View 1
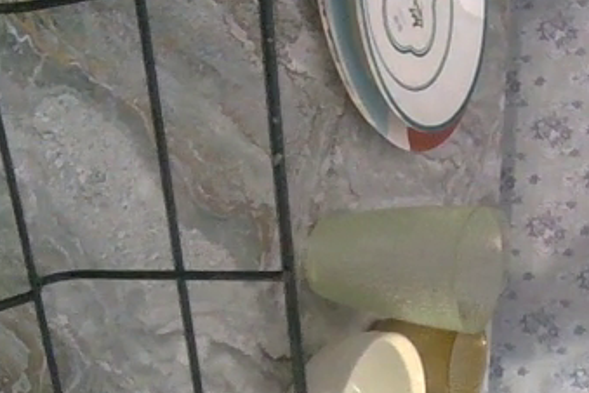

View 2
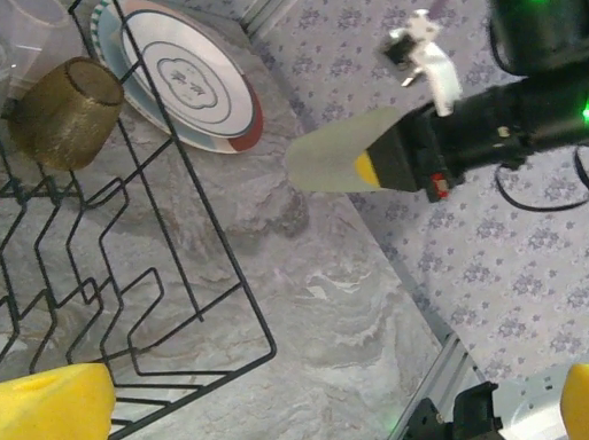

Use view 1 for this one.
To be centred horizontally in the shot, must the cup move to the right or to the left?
left
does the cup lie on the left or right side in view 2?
left
